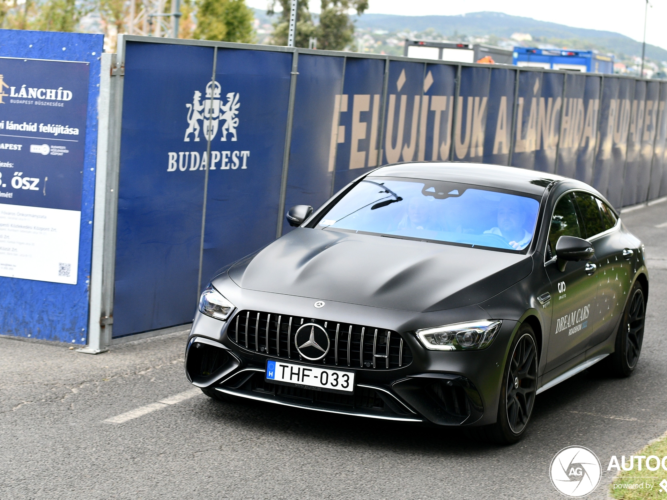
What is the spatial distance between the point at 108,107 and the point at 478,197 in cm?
299

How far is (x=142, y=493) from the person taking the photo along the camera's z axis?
15.8 feet

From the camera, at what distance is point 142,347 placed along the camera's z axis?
819cm

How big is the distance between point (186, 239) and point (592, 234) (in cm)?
355

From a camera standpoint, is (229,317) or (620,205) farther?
(620,205)

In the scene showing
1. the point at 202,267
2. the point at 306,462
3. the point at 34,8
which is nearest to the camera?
the point at 306,462

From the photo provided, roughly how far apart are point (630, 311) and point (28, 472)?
5.05m

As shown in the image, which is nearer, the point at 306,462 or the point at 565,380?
the point at 306,462

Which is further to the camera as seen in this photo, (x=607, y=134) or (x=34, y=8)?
(x=34, y=8)

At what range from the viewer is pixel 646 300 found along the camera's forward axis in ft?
27.9

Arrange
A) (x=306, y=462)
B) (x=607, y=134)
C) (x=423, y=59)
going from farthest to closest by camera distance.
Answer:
(x=607, y=134)
(x=423, y=59)
(x=306, y=462)

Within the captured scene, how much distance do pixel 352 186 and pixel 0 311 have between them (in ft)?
10.4

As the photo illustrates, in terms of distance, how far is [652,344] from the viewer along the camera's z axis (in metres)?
9.27

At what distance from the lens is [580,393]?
749 centimetres

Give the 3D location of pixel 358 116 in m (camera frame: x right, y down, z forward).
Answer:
(0.28, -1.54, 11.37)

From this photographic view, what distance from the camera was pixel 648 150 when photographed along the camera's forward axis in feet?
73.3

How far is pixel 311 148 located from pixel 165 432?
5148 millimetres

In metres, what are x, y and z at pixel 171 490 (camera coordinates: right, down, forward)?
(-0.80, 1.19, 4.87)

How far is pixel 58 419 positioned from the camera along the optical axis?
5997 mm

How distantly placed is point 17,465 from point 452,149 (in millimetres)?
10038

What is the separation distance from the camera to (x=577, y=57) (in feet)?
128

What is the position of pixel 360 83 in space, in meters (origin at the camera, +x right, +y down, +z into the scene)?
(0.31, -1.91, 11.29)

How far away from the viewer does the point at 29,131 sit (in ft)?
25.9
